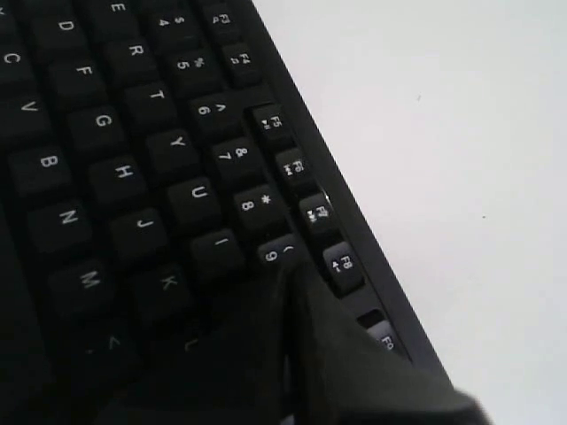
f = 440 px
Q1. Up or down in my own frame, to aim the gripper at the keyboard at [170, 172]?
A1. up

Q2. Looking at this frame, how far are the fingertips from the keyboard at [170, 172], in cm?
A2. 6.0 centimeters

